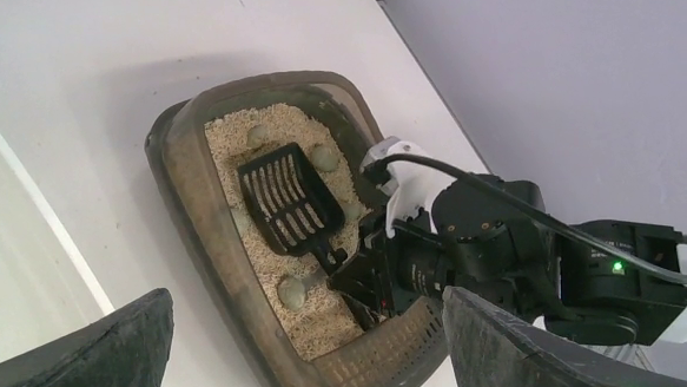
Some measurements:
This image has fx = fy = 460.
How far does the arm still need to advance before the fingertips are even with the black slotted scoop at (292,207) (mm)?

277mm ahead.

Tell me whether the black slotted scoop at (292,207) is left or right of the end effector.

Going by the photo, left.

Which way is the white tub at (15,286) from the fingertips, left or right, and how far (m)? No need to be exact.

Maybe 0.24m to the left.

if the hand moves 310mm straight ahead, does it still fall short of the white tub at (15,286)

no

